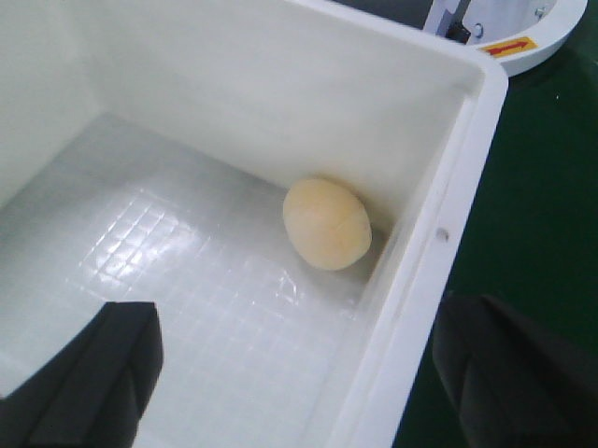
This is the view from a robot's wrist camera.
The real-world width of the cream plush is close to 0.07 m.
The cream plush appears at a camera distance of 0.36 m.
